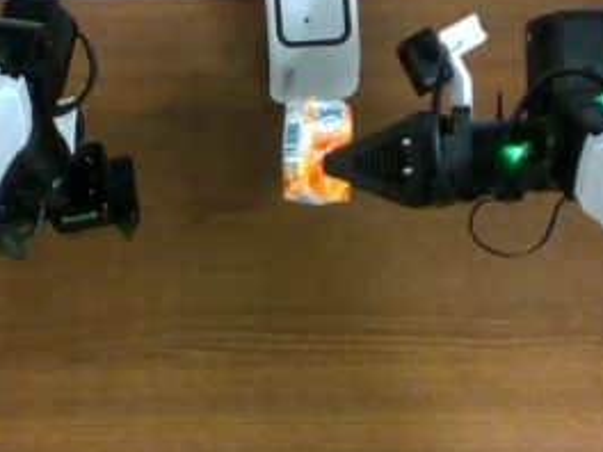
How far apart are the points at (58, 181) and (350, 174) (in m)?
0.226
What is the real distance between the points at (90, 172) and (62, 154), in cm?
5.0
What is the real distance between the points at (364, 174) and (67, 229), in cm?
24.7
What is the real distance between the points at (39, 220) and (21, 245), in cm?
10.0
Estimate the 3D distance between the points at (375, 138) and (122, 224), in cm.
22.2
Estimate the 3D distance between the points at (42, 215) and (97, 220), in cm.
4.4
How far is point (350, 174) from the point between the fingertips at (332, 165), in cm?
1.6
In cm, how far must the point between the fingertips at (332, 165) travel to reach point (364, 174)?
2.6
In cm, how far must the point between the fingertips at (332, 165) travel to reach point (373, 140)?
3.6
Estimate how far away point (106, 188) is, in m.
0.844
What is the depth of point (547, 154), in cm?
69.5
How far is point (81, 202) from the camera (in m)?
0.841
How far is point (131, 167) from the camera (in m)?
0.882
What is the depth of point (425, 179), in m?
0.763
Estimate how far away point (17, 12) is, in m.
0.774
